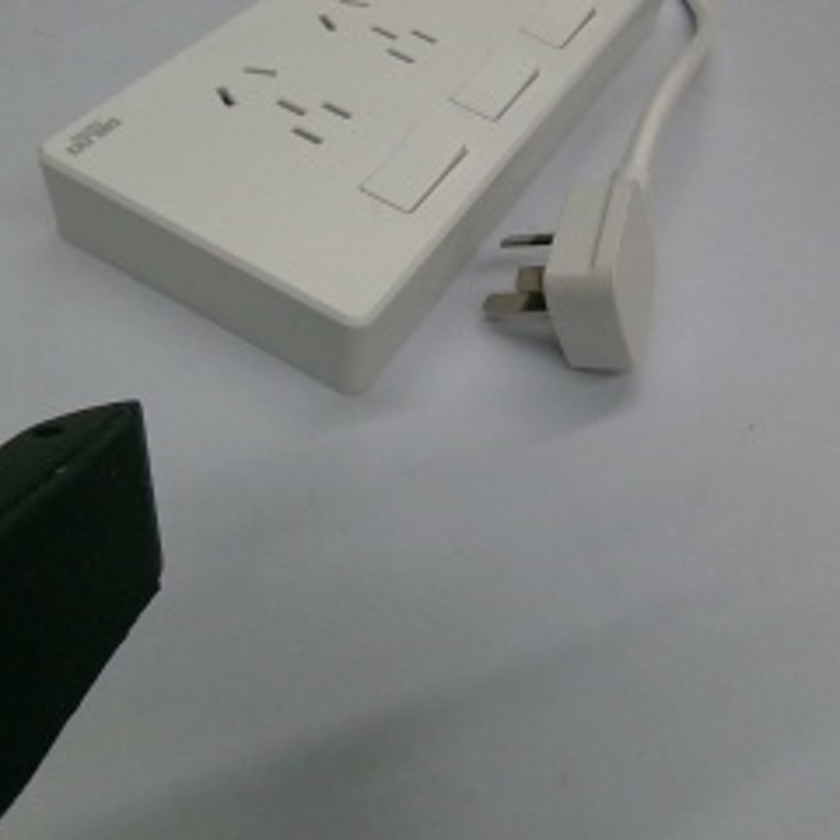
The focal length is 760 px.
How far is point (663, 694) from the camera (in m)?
0.149
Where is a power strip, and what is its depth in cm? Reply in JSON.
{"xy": [295, 180], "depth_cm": 17.4}
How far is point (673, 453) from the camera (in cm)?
18.2
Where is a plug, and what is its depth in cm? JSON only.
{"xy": [589, 288], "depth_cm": 16.3}
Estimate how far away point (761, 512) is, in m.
0.177
